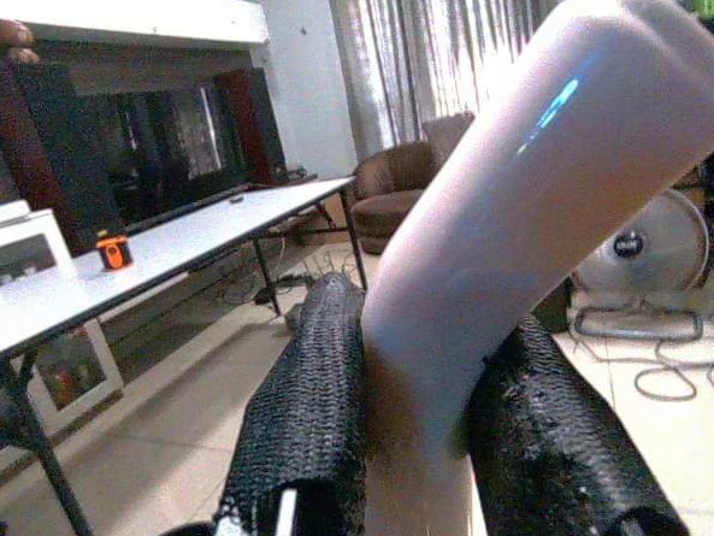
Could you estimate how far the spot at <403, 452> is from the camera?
About 7.7 centimetres from the camera.
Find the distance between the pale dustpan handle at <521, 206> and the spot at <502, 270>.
Somewhere around 0.9 centimetres.
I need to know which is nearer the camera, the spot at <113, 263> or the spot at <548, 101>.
Going with the spot at <548, 101>.
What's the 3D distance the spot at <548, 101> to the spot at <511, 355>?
Straight line: 3.5 centimetres.
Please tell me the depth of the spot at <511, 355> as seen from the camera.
I'd estimate 6.9 centimetres.
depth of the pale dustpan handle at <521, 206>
Maybe 6.0 centimetres.
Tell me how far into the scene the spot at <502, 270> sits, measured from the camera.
About 6.3 centimetres from the camera.
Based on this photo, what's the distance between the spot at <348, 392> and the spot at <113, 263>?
About 135.1 centimetres apart.
